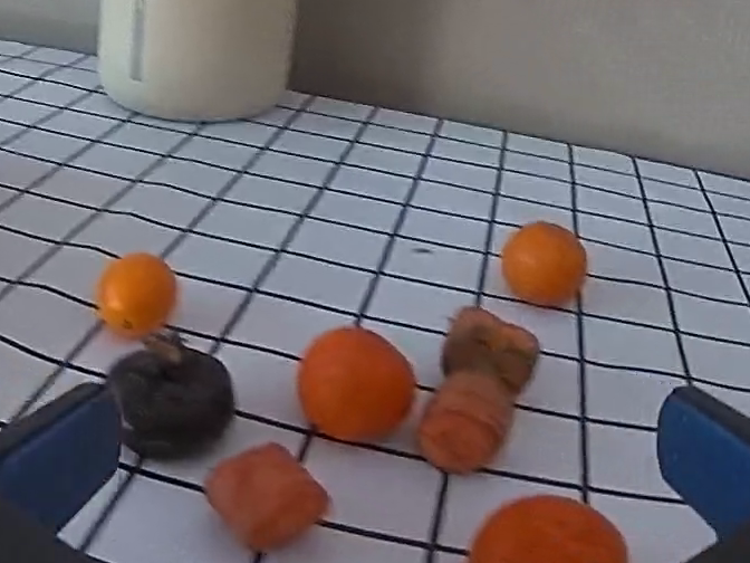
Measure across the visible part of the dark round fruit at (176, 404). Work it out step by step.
Real size ≈ 4.0 cm
Edges: (154, 334), (192, 455)
Size in pixels = √((192 - 154)² + (455 - 334)²) = 127 px
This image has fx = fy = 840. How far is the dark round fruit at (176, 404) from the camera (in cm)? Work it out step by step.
Distance from the camera = focal length · real size / size in pixels = 840 · 4.0 / 127 = 26.5 cm
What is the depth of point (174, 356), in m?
0.26
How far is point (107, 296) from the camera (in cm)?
30.4
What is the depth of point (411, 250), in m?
0.42
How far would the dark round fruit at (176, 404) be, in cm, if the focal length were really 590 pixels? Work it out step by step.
Distance from the camera = focal length · real size / size in pixels = 590 · 4.0 / 127 = 18.6 cm
